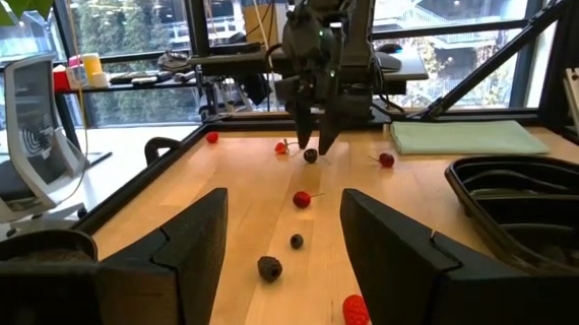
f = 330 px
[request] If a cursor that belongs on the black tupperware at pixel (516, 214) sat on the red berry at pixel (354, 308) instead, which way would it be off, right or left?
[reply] left
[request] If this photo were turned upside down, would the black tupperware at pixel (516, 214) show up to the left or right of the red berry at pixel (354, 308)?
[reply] left
